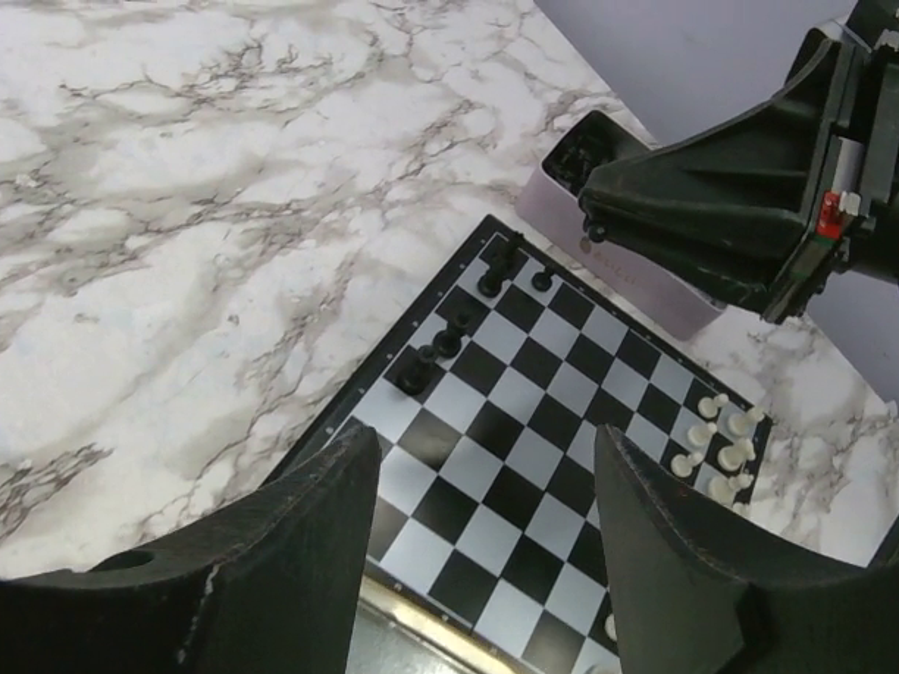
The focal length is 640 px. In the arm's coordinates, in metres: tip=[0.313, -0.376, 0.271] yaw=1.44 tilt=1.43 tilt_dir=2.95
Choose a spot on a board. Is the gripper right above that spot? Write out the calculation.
Board: at (485, 527)
Where the gripper would land: (328, 613)
Error right in the picture ≈ 0.084 m
Error up in the picture ≈ 0.051 m
Picture right, in the arm's axes = (cos(yaw), sin(yaw)) = (cos(1.44), sin(1.44)) = (0.130, 0.991)
Picture up, in the arm's axes = (-sin(yaw), cos(yaw)) = (-0.991, 0.130)
Move = error right * picture right + error up * picture up = 0.084 * (0.130, 0.991) + 0.051 * (-0.991, 0.130) = (-0.040, 0.090) m
New position = tip + move = (0.313, -0.376) + (-0.040, 0.090) = (0.273, -0.286) m
Distance to move = sqrt((-0.040)^2 + 0.090^2) = 0.098 m
Lined up (within 0.02 m)? 0.098 >= 0.02, so no
